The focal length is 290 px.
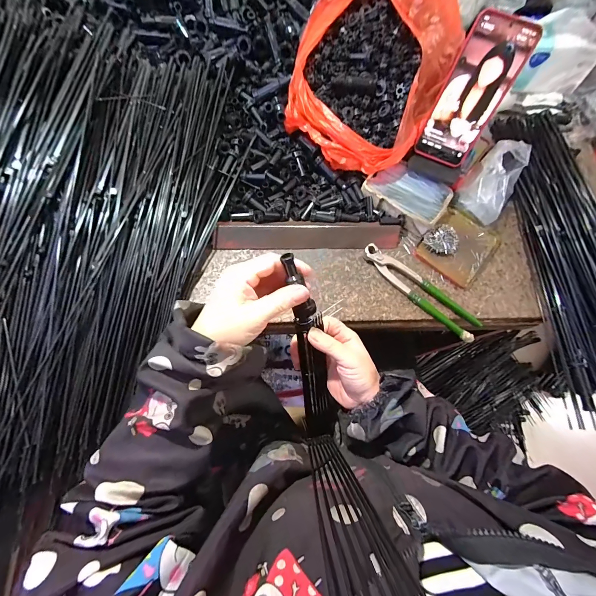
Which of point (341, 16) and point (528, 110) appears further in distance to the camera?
point (528, 110)

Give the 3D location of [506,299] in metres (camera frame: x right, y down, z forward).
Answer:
(0.326, 0.003, 0.448)

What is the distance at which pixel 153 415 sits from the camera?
24.9 cm

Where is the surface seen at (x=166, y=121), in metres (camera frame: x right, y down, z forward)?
(-0.188, -0.251, 0.409)

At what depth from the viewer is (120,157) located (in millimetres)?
381

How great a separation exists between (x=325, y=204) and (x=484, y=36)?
10.81 inches

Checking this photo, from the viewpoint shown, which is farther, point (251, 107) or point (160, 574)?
point (251, 107)

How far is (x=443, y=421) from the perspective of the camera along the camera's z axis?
0.998 ft

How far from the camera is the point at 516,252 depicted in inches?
19.05

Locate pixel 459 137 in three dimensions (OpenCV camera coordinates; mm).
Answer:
(237, -235, 421)

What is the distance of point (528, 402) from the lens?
1.12 metres

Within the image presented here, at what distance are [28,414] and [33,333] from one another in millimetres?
87

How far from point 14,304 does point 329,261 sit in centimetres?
39.6

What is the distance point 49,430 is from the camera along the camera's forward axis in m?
0.31

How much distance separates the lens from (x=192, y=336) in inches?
9.45

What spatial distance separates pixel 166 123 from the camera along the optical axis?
1.345 feet

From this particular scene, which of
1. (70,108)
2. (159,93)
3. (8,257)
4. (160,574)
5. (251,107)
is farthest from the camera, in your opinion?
(251,107)

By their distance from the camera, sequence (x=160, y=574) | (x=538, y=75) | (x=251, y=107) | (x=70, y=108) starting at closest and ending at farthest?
(x=160, y=574) → (x=70, y=108) → (x=251, y=107) → (x=538, y=75)

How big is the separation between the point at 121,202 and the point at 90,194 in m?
0.04

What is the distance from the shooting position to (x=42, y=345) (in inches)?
12.88

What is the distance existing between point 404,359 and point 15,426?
766 mm

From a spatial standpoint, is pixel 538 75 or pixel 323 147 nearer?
pixel 323 147

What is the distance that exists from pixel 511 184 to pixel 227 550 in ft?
2.05
